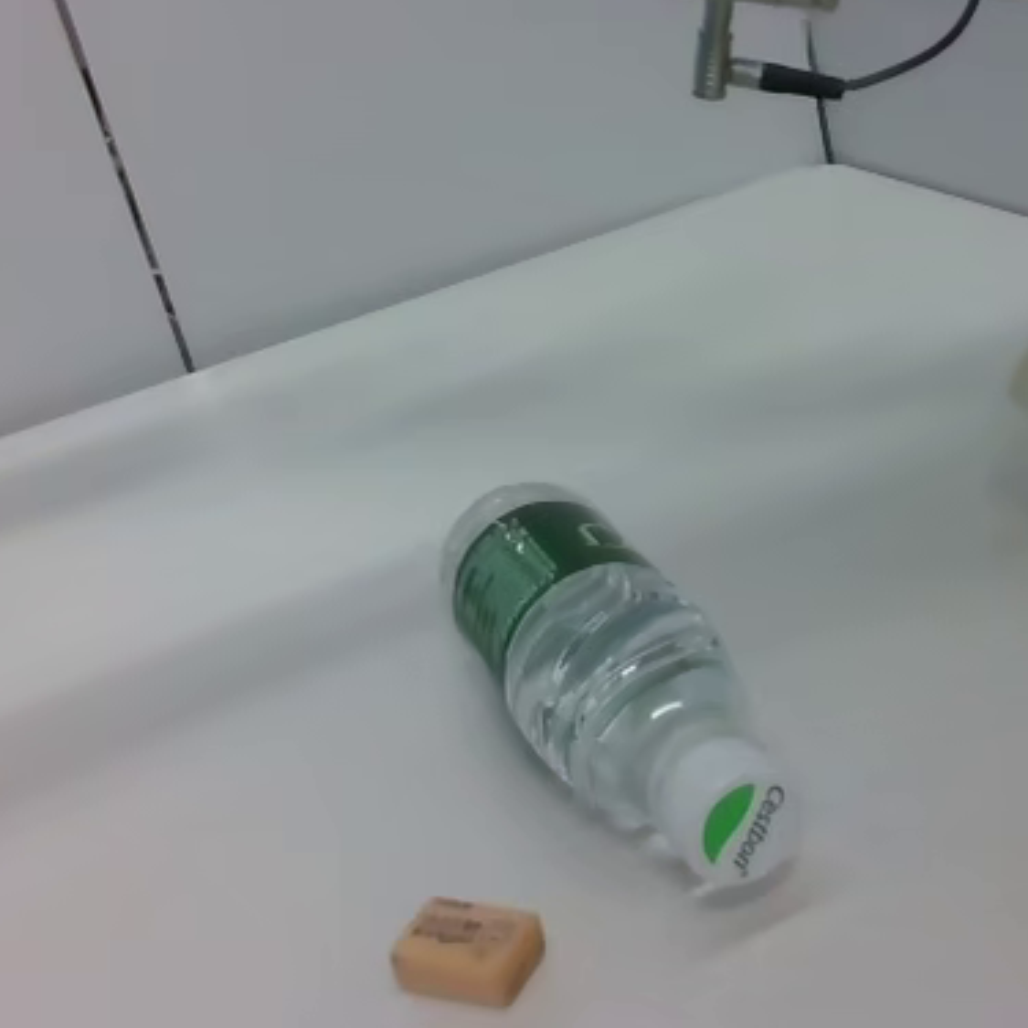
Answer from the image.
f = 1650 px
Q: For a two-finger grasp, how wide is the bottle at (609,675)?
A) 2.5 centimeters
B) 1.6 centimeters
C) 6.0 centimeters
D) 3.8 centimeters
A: C) 6.0 centimeters
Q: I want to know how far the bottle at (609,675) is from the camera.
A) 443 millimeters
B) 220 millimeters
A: A) 443 millimeters
